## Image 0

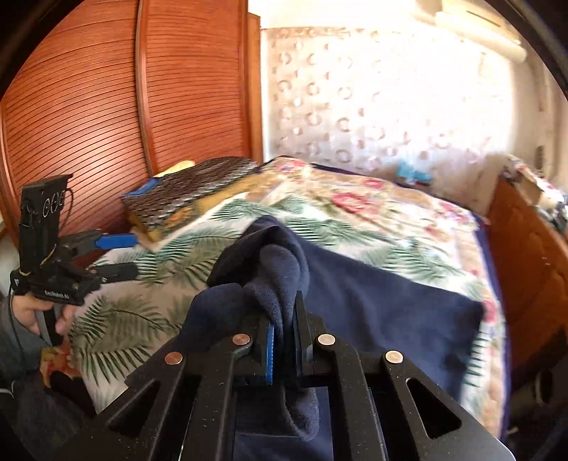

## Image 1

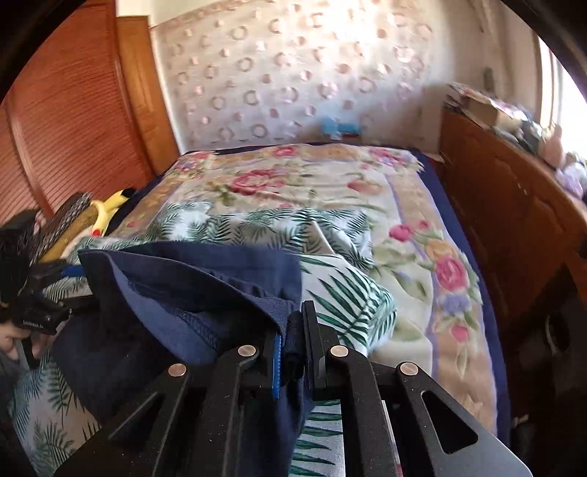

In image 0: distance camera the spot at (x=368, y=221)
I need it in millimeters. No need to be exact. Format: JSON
{"result_mm": 928}
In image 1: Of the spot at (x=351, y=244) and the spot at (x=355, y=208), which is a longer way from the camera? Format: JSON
{"result": "spot at (x=355, y=208)"}
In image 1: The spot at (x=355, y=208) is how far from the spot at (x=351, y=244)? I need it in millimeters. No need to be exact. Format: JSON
{"result_mm": 218}
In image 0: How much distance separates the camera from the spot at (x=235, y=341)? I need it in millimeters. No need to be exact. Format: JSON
{"result_mm": 75}
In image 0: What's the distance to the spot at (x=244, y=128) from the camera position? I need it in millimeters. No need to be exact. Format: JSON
{"result_mm": 1263}
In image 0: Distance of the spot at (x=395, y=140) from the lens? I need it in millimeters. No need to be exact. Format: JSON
{"result_mm": 1549}
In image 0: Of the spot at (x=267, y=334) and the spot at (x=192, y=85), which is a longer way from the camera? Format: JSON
{"result": "spot at (x=192, y=85)"}
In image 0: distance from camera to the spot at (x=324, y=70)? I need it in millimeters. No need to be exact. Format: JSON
{"result_mm": 1480}
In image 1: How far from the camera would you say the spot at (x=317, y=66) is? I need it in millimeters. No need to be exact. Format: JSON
{"result_mm": 1270}
